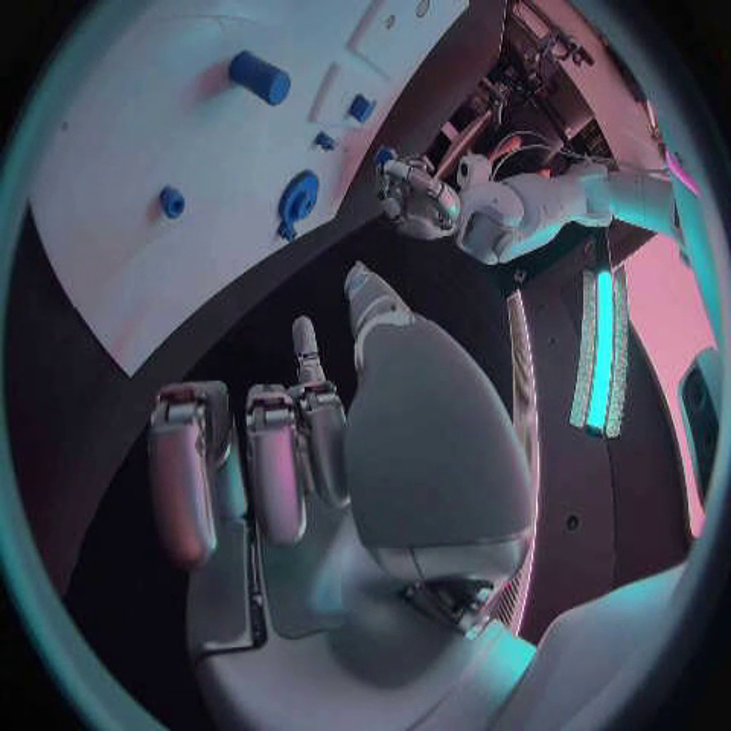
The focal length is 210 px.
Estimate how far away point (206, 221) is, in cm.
12.8
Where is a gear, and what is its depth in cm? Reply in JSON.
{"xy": [297, 203], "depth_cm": 21.0}
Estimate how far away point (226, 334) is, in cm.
30.6
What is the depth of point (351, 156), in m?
0.247
